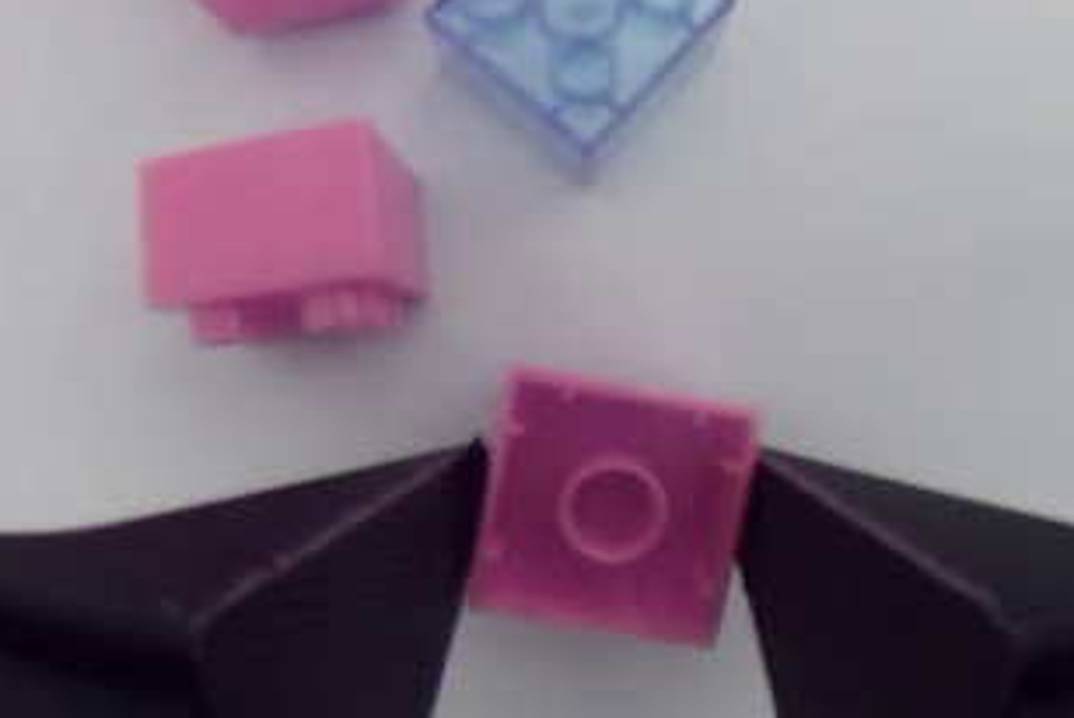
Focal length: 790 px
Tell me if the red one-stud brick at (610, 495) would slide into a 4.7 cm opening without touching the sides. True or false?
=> true
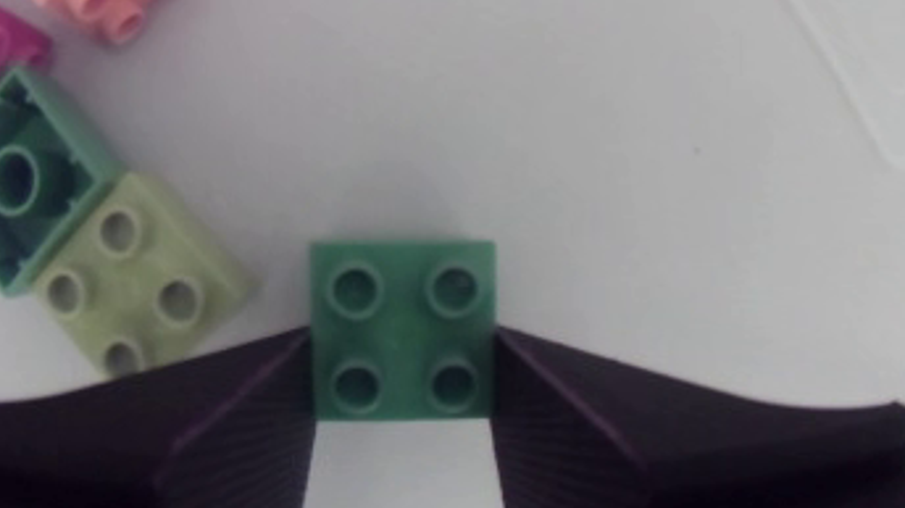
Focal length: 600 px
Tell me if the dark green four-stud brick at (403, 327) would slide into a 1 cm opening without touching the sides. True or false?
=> false
